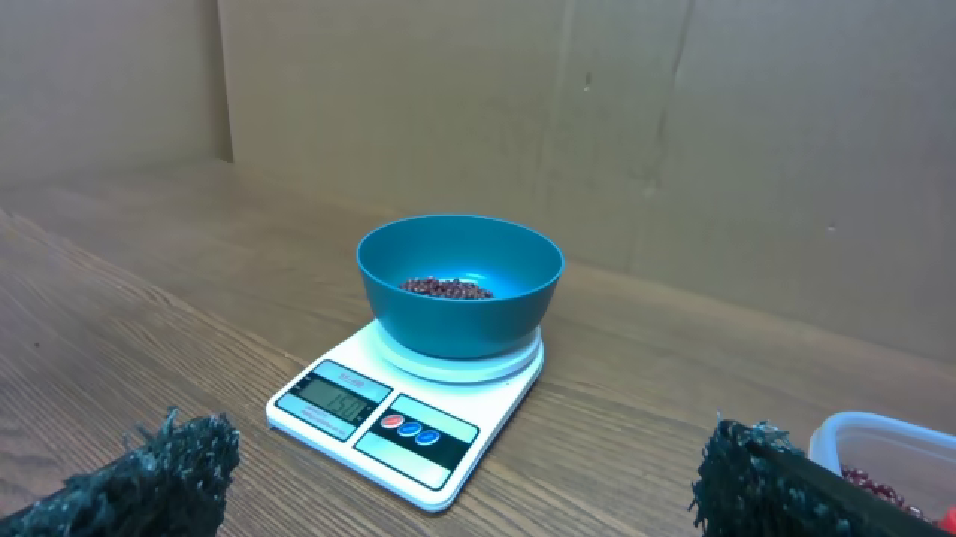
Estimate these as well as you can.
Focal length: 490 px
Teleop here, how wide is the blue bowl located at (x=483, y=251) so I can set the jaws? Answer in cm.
approx. 13.6 centimeters
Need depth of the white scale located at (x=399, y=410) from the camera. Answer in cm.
approx. 34.2 centimeters
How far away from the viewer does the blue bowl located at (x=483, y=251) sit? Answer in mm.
approx. 473 millimeters
